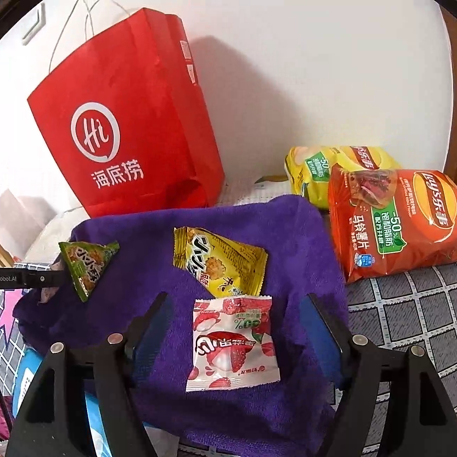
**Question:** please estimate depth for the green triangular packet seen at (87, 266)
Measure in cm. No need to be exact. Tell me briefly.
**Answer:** I'd estimate 21 centimetres.

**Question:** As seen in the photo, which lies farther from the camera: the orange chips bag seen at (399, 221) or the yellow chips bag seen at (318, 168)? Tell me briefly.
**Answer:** Probably the yellow chips bag.

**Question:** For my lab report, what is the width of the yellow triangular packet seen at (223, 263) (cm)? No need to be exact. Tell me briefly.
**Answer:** About 4 centimetres across.

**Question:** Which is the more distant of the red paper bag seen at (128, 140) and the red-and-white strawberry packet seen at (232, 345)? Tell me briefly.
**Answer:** The red paper bag, by depth.

